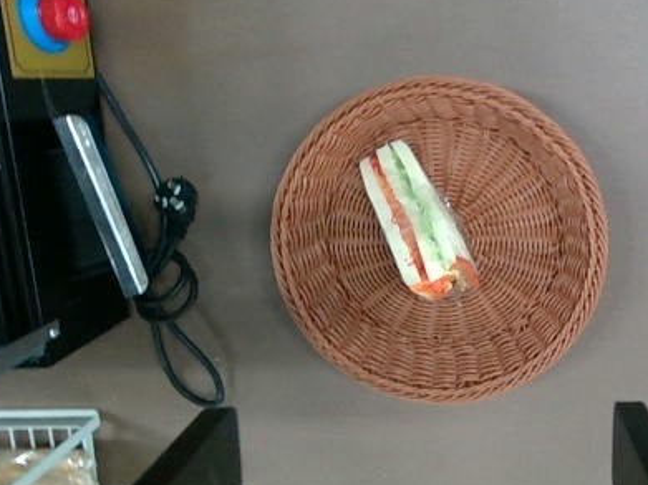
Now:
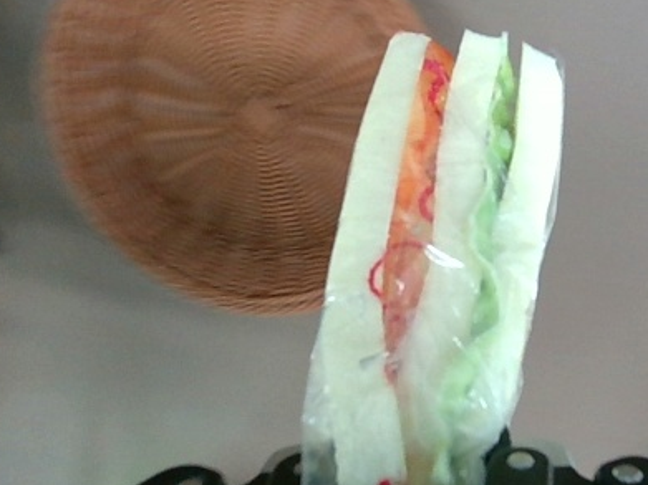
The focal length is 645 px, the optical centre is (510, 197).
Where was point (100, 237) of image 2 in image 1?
[311, 369]
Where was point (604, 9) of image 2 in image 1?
out of view
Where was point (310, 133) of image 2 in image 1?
[483, 241]
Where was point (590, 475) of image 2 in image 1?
out of view
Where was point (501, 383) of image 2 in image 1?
moved
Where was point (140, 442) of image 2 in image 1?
out of view
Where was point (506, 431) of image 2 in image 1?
on the gripper
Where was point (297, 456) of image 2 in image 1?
on the gripper
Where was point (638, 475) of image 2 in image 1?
on the gripper
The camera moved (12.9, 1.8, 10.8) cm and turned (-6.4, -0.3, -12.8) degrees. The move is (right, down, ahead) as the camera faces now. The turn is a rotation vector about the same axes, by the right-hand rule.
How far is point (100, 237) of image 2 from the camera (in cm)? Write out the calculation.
Match in image 1: (311, 369)
Lens distortion: small
Corrected for the turn = (311, 369) rotated by (6.4, 0.3, 12.8) degrees = (294, 248)
Disparity in x = 294 - 100 = 194 px
Pixels from centre = 294 - 510 = -216 px
Depth = (focal length * move right - pixels from centre * move ahead) / disparity = (645 * 12.9 - (-216) * 10.8) / 194 = (8320.5 - (-2332.8)) / 194 = 10653.3 / 194 = 54.9 cm
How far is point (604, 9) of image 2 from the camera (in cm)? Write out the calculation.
Match in image 1: out of view, so can't triangulate
Estimated depth ~ 46.3 cm
